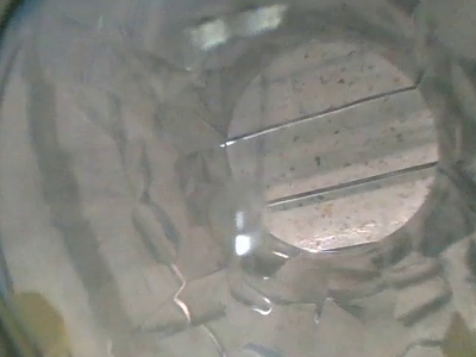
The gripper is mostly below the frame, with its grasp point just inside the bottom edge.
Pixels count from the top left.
> Q: lateral offset of the grey cup at [141, 251] from the end effector's fingertips. [millimetres] No need to be exact.
left 42
> How deep is the grey cup at [141, 251] relative to the fingertips, in the gripper's pointing direction (millimetres)? No need to be exact. Digits only.
111
